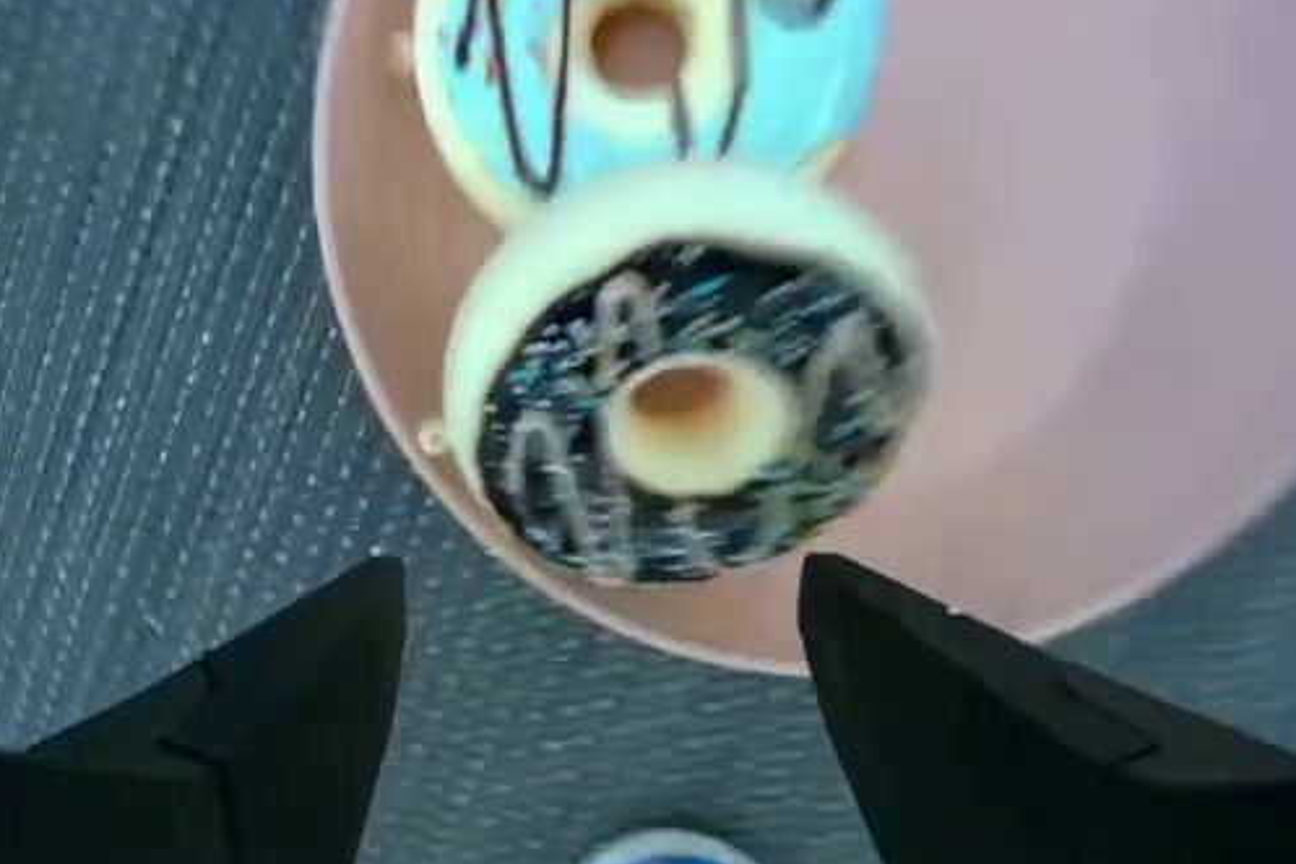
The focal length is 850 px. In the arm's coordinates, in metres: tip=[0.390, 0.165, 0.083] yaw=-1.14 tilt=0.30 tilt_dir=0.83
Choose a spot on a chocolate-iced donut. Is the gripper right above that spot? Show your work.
Chocolate-iced donut: pixel (685, 409)
Where the gripper would land: (618, 538)
Error right in the image ~ 0.011 m
Error up in the image ~ 0.024 m
Image right, in the arm's axes = (cos(yaw), sin(yaw)) = (cos(-1.14), sin(-1.14)) = (0.418, -0.909)
Image up, in the arm's axes = (-sin(yaw), cos(yaw)) = (0.909, 0.418)
Move = error right * image right + error up * image up = 0.011 * (0.418, -0.909) + 0.024 * (0.909, 0.418) = (0.026, 0.000) m
Goal = tip + move = (0.390, 0.165) + (0.026, 0.000) = (0.416, 0.165) m
Distance to move = sqrt(0.026**2 + 0.000**2) = 0.026 m
Lined up (within 0.02 m)? 0.026 >= 0.02, so no
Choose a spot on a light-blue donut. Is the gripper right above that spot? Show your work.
Light-blue donut: pixel (644, 68)
Where the gripper would land: (618, 538)
Error right in the image ~ 0.004 m
Error up in the image ~ 0.082 m
Image right, in the arm's axes = (cos(yaw), sin(yaw)) = (cos(-1.14), sin(-1.14)) = (0.418, -0.909)
Image up, in the arm's axes = (-sin(yaw), cos(yaw)) = (0.909, 0.418)
Move = error right * image right + error up * image up = 0.004 * (0.418, -0.909) + 0.082 * (0.909, 0.418) = (0.076, 0.031) m
Goal = tip + move = (0.390, 0.165) + (0.076, 0.031) = (0.466, 0.196) m
Distance to move = sqrt(0.076**2 + 0.031**2) = 0.082 m
Lined up (within 0.02 m)? 0.082 >= 0.02, so no
